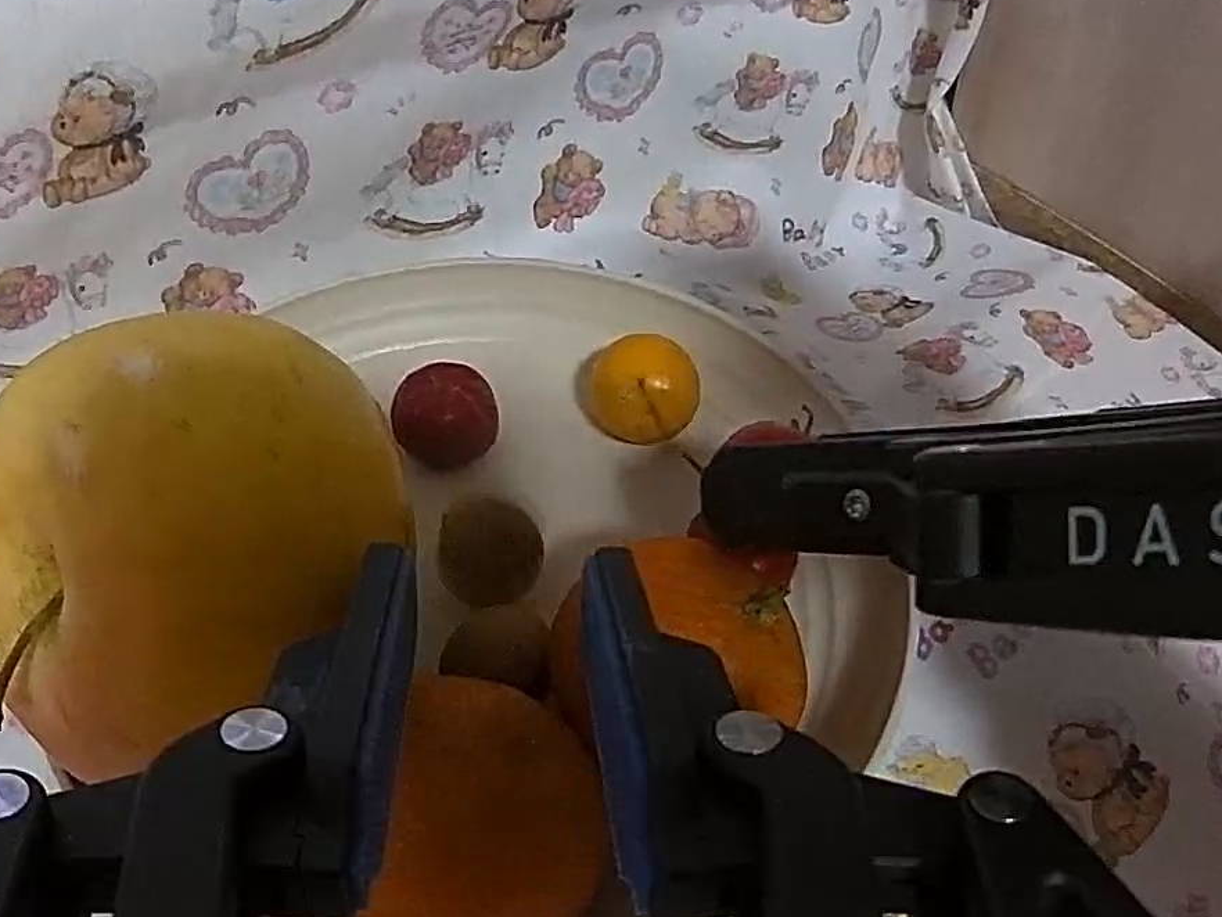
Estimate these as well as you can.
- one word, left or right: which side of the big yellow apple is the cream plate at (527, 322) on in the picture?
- right
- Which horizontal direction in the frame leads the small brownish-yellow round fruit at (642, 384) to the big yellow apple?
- left
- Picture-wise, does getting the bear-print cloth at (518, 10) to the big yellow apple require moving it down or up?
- down
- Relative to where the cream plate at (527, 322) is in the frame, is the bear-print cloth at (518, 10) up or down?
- up
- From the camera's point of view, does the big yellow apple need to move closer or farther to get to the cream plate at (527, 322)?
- farther
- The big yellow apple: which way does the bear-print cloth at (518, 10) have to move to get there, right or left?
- left
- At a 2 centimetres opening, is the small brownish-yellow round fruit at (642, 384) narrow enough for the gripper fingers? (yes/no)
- no
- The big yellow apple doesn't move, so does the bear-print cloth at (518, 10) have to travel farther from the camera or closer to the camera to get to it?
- closer
